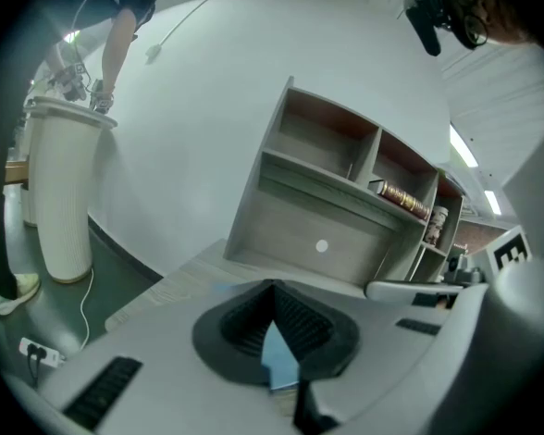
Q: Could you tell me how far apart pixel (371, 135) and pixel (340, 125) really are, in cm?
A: 10.7
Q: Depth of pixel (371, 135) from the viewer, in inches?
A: 13.7
